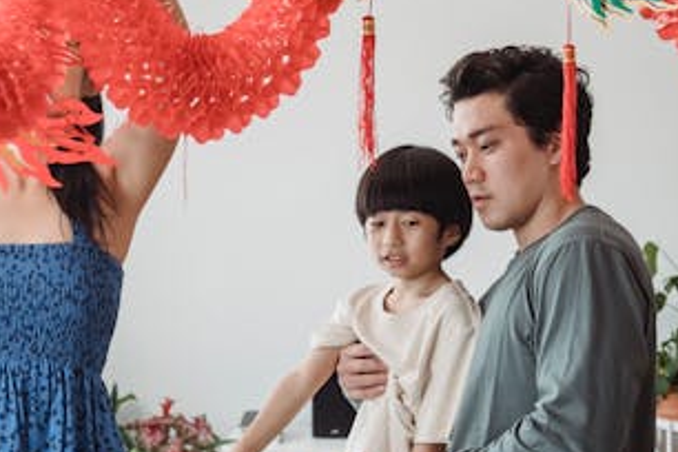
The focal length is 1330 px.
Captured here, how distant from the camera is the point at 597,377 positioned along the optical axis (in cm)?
166

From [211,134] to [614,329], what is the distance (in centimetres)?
56

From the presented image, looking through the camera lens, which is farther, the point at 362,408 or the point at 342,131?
the point at 342,131

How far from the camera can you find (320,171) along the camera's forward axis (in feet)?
17.6

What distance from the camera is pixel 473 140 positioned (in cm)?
185

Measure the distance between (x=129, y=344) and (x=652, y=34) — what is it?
2.44 metres

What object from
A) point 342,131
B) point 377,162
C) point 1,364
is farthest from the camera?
point 342,131

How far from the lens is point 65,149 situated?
5.56 feet

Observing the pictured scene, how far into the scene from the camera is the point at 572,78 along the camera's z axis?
1756 mm

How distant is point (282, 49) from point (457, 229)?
28.9 inches

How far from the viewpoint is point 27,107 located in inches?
58.9

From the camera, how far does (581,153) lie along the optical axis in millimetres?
1861

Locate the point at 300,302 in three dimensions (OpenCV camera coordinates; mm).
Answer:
(-159, 307, 5394)

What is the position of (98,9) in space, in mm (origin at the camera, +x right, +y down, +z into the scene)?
(-288, -259, 1565)

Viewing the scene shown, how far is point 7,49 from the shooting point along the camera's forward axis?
1498 mm

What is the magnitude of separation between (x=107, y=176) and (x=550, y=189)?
0.60 metres

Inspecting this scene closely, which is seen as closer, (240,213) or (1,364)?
(1,364)

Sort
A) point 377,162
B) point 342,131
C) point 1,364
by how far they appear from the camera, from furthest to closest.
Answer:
point 342,131
point 377,162
point 1,364

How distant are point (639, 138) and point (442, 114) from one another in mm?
815

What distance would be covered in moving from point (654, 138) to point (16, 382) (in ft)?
13.6

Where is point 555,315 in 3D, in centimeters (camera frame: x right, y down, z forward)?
(27, 11, 170)

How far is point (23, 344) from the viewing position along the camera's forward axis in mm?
1645
